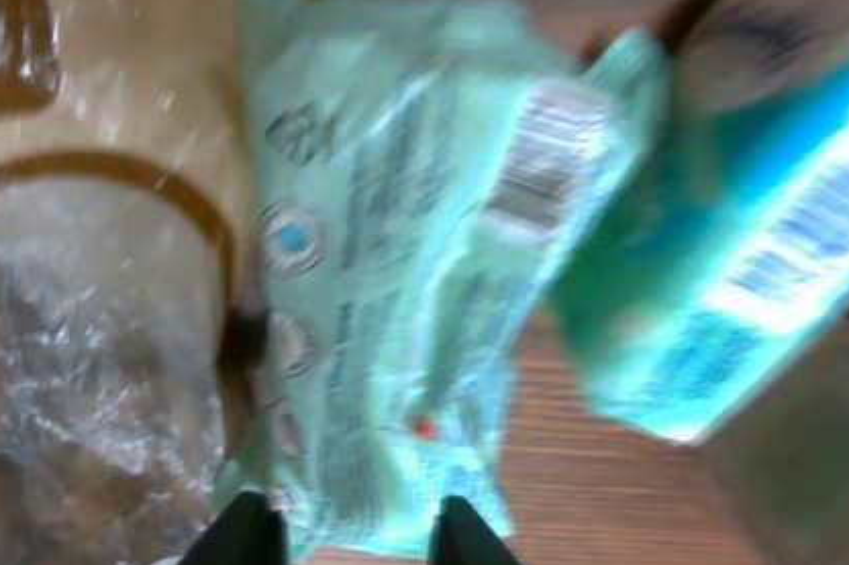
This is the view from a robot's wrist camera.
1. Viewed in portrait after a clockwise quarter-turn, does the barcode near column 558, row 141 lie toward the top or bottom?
bottom
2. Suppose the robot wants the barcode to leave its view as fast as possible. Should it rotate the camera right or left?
left
